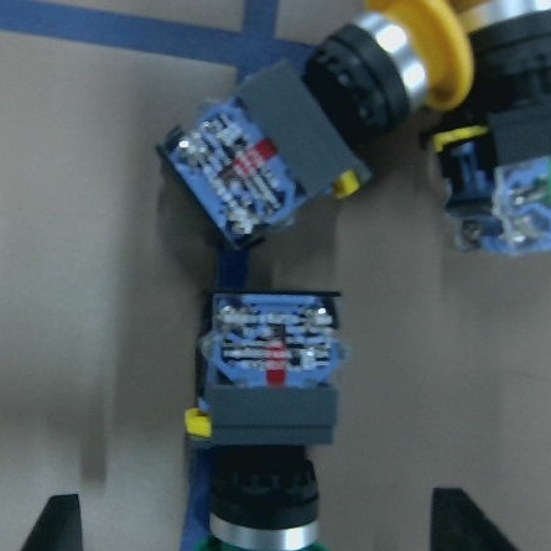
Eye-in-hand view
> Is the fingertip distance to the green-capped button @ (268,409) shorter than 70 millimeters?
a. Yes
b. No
a
